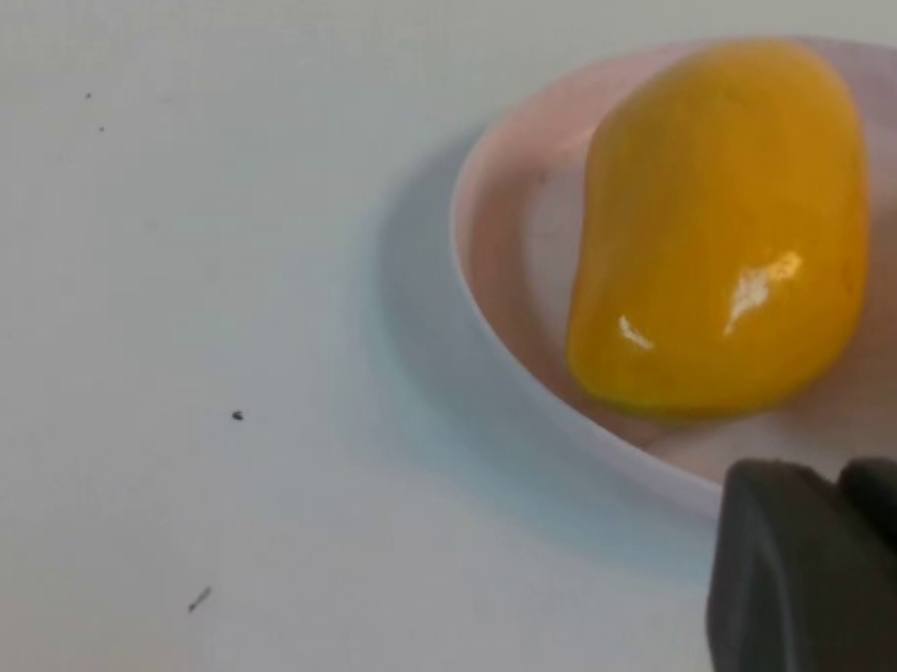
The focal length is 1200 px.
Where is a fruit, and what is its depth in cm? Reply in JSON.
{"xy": [722, 251], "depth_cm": 24.5}
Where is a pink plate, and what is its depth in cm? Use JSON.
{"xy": [886, 404], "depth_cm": 28.2}
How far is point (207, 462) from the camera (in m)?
0.275
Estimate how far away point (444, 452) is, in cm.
27.6
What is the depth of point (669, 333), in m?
0.242
